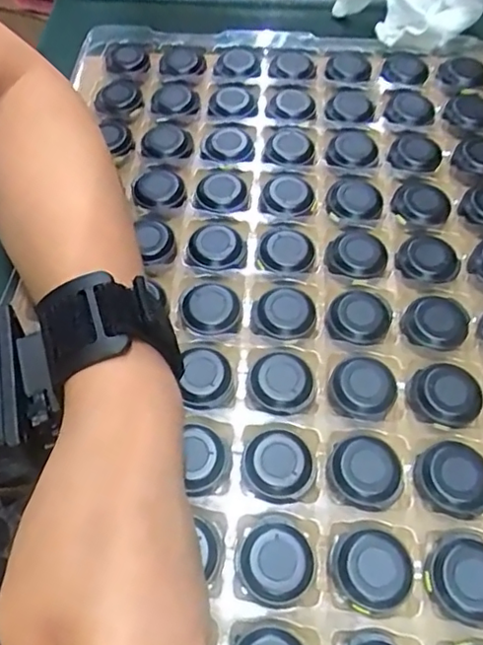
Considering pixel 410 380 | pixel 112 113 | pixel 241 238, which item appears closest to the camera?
pixel 410 380

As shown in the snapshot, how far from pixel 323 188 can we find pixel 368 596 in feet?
0.678

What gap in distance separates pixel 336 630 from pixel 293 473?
58mm

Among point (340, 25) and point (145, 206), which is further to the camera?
point (340, 25)

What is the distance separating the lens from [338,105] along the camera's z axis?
35.6cm

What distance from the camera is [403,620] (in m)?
0.217

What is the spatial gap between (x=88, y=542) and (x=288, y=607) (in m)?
0.091

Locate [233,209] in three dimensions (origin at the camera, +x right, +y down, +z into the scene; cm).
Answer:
(-0.5, -6.2, 31.5)

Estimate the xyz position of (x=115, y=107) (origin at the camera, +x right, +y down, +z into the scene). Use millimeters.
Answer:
(-78, -134, 353)

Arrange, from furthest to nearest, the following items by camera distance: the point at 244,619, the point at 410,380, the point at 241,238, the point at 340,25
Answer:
the point at 340,25 > the point at 241,238 > the point at 410,380 > the point at 244,619

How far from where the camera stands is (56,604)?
0.160 m

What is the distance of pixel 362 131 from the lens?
13.59 inches

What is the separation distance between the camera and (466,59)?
14.88 inches

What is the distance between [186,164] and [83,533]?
0.223 meters

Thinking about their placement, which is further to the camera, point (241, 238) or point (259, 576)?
point (241, 238)

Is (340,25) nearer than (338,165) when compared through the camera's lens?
No

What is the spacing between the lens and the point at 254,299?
11.25 inches

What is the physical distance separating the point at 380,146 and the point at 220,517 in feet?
0.751

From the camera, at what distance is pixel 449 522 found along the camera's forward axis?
237mm

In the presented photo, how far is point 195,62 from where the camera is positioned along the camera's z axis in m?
0.377

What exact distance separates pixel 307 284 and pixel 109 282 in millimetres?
118

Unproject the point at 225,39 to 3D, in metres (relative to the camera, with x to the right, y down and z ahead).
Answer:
(-0.011, -0.199, 0.400)

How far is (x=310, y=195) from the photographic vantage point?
324mm
